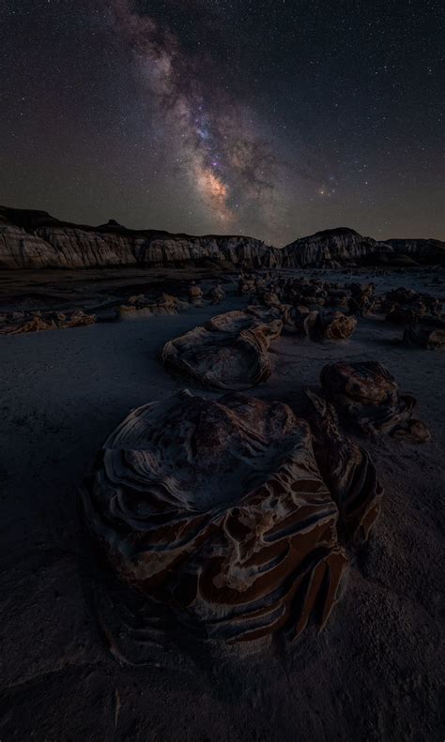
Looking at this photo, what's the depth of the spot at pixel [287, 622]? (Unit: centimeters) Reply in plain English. The spot at pixel [287, 622] has a depth from the camera of 112.3 centimeters.
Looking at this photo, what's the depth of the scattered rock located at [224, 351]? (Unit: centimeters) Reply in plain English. The scattered rock located at [224, 351] has a depth from the camera of 279.9 centimeters.
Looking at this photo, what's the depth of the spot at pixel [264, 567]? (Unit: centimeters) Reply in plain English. The spot at pixel [264, 567] has a depth from the camera of 114.7 centimeters.
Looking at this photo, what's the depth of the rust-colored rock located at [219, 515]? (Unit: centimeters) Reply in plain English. The rust-colored rock located at [219, 515] has a depth from the camera of 117.7 centimeters.
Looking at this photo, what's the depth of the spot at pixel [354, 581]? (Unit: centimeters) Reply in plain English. The spot at pixel [354, 581] has a depth from the camera of 123.5 centimeters.
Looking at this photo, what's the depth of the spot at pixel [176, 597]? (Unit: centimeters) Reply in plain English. The spot at pixel [176, 597] has a depth from the camera of 110.4 centimeters.
